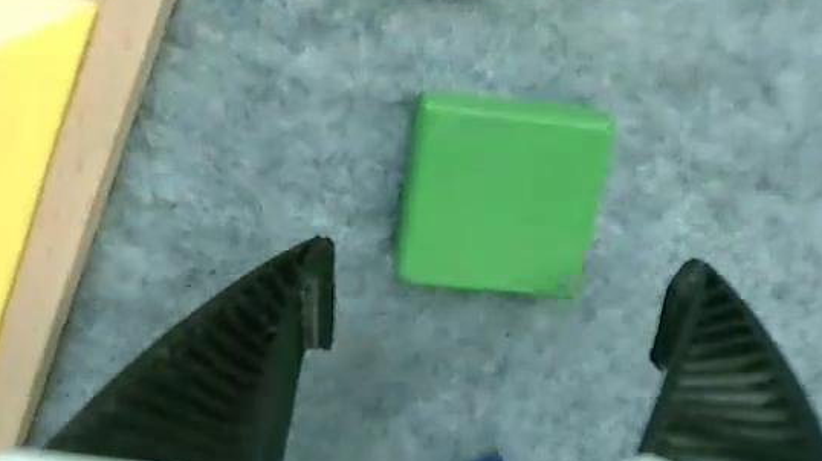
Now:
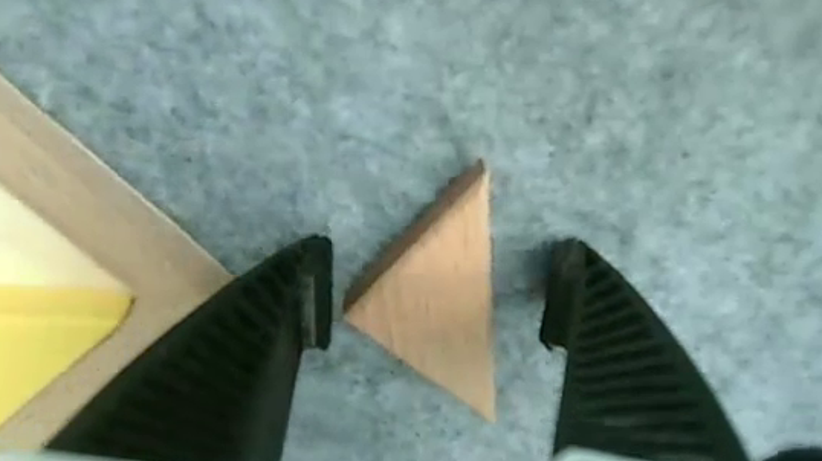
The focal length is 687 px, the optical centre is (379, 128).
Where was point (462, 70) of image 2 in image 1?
out of view
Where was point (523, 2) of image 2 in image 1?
out of view
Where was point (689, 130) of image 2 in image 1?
out of view
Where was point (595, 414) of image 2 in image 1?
on the gripper
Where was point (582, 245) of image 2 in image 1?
on the gripper
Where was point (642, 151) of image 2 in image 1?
out of view
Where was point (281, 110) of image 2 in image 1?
out of view
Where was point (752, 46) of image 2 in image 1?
out of view
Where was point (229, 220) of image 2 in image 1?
out of view
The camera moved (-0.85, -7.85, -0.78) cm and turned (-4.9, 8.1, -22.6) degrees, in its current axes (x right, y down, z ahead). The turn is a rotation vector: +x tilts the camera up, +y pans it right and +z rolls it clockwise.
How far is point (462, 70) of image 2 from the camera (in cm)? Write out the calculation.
Match in image 1: out of view, so can't triangulate
Depth ≈ 10.5 cm
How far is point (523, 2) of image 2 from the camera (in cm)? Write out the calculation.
Match in image 1: out of view, so can't triangulate
Depth ≈ 10.1 cm
